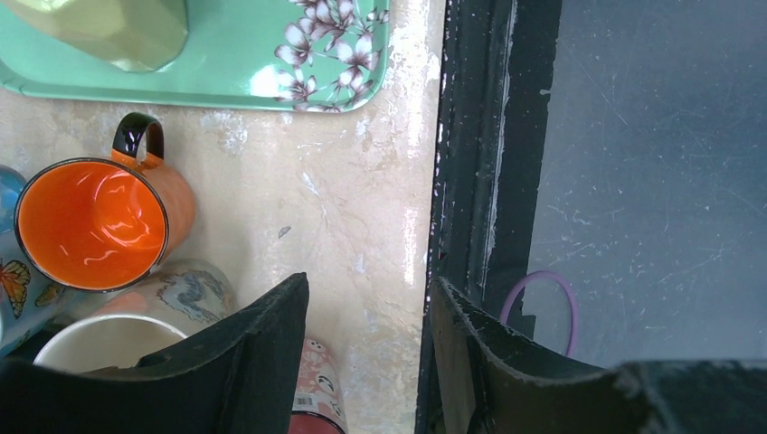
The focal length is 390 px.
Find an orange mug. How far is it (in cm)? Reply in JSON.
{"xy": [105, 210], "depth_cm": 31.4}
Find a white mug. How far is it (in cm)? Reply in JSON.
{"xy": [176, 302], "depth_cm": 24.8}
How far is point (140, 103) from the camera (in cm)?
31.3
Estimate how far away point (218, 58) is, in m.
0.317
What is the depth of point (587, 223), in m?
0.418
